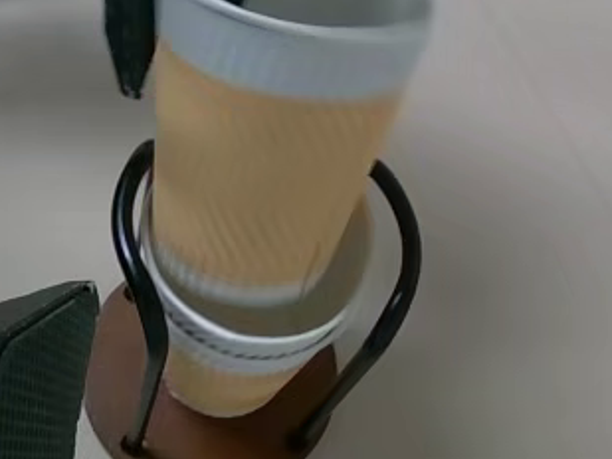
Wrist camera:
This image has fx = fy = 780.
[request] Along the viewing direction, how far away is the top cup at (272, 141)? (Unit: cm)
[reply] 18.1 cm.
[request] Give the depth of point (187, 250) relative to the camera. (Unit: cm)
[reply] 21.4 cm.
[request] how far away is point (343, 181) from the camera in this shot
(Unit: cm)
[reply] 19.8 cm.
